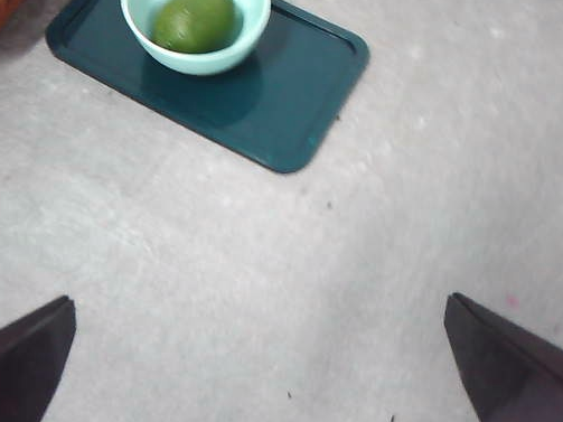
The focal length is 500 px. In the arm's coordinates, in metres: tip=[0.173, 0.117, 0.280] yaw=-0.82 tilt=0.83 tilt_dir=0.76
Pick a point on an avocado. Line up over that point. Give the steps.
Avocado: at (196, 17)
Going straight down, the gripper lands at: (260, 395)
Gap right in the image ≈ -0.055 m
Gap up in the image ≈ 0.278 m
Image right, in the arm's axes = (cos(yaw), sin(yaw)) = (cos(-0.82), sin(-0.82)) = (0.682, -0.731)
Image up, in the arm's axes = (-sin(yaw), cos(yaw)) = (0.731, 0.682)
Move = gap right × image right + gap up × image up = -0.055 × (0.682, -0.731) + 0.278 × (0.731, 0.682) = (0.166, 0.230) m
Target = tip + move = (0.173, 0.117) + (0.166, 0.230) = (0.339, 0.347) m
Distance to move = √(0.166² + 0.230²) = 0.284 m
Lined up before the move (within 0.02 m)? 0.284 ≥ 0.02, so no
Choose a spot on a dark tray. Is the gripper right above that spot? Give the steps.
Dark tray: at (307, 91)
Going straight down, the gripper lands at: (260, 395)
Gap right in the image ≈ 0.040 m
Gap up in the image ≈ 0.255 m
Image right, in the arm's axes = (cos(yaw), sin(yaw)) = (cos(-0.82), sin(-0.82)) = (0.682, -0.731)
Image up, in the arm's axes = (-sin(yaw), cos(yaw)) = (0.731, 0.682)
Move = gap right × image right + gap up × image up = 0.040 × (0.682, -0.731) + 0.255 × (0.731, 0.682) = (0.214, 0.145) m
Target = tip + move = (0.173, 0.117) + (0.214, 0.145) = (0.387, 0.262) m
Distance to move = √(0.214² + 0.145²) = 0.258 m
Lined up (within 0.02 m)? 0.258 ≥ 0.02, so no
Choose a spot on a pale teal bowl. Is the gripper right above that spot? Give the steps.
Pale teal bowl: at (251, 1)
Going straight down, the gripper lands at: (260, 395)
Gap right in the image ≈ -0.011 m
Gap up in the image ≈ 0.312 m
Image right, in the arm's axes = (cos(yaw), sin(yaw)) = (cos(-0.82), sin(-0.82)) = (0.682, -0.731)
Image up, in the arm's axes = (-sin(yaw), cos(yaw)) = (0.731, 0.682)
Move = gap right × image right + gap up × image up = -0.011 × (0.682, -0.731) + 0.312 × (0.731, 0.682) = (0.221, 0.221) m
Target = tip + move = (0.173, 0.117) + (0.221, 0.221) = (0.394, 0.338) m
Distance to move = √(0.221² + 0.221²) = 0.313 m
Lined up (within 0.02 m)? 0.313 ≥ 0.02, so no
